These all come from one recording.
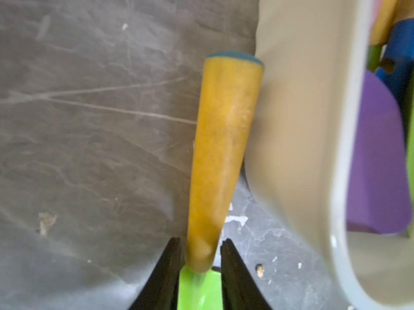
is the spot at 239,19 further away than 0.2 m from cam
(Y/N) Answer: N
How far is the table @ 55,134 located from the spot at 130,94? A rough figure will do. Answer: approx. 0.04 m
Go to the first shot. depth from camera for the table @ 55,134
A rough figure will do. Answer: approx. 0.08 m
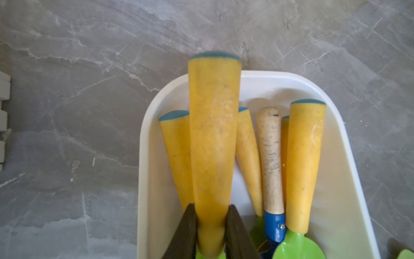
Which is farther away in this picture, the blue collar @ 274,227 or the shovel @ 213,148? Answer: the blue collar
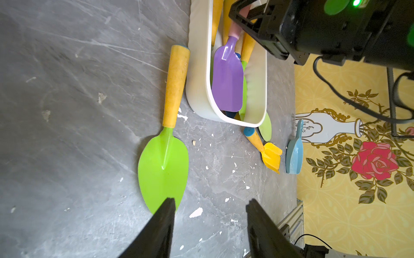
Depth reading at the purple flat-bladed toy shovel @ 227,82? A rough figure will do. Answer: approx. 0.24 m
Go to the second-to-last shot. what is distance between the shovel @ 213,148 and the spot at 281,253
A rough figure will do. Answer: approx. 0.12 m
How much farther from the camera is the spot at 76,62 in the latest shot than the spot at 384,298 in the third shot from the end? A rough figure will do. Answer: 0.07 m
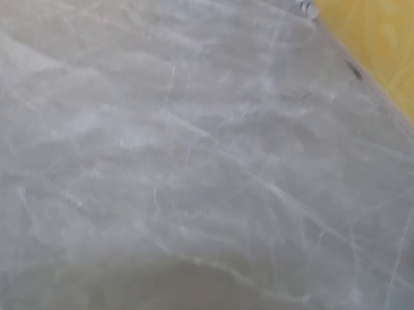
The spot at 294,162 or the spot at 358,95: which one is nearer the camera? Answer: the spot at 294,162
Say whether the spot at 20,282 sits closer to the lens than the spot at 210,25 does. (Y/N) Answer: Y
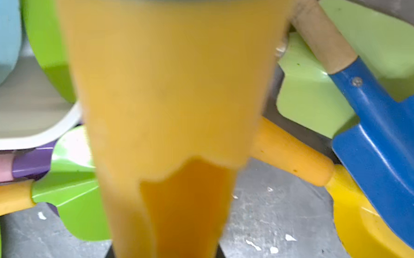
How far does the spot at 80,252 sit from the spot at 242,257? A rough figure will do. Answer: approx. 0.12 m
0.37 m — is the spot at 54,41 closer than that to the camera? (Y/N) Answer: Y
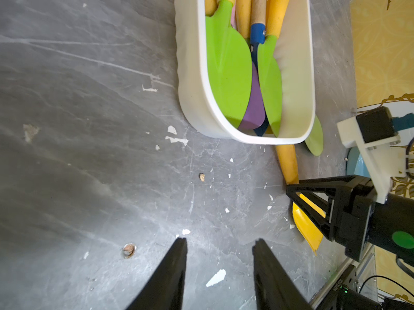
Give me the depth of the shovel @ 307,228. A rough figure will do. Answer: approx. 0.28 m
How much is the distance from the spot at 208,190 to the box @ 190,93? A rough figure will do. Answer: approx. 0.10 m
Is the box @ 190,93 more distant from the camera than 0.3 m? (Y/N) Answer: N
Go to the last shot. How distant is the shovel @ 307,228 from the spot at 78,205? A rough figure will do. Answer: approx. 0.31 m
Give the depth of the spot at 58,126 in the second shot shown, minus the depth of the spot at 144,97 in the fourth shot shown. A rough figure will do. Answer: -0.13 m
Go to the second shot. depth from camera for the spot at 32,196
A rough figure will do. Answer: approx. 0.14 m
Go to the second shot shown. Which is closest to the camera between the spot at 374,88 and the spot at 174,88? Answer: the spot at 174,88
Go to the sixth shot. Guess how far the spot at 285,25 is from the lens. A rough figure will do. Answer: approx. 0.22 m
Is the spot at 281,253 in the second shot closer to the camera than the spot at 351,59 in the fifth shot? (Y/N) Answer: Y
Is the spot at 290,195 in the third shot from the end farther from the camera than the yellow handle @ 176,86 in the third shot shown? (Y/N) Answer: Y
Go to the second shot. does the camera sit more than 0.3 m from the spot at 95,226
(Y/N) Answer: N
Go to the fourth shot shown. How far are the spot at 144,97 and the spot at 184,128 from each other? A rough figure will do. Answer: approx. 0.04 m
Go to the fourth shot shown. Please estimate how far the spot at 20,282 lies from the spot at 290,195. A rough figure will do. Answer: approx. 0.18 m
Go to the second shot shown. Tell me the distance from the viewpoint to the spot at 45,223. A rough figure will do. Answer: approx. 0.14 m
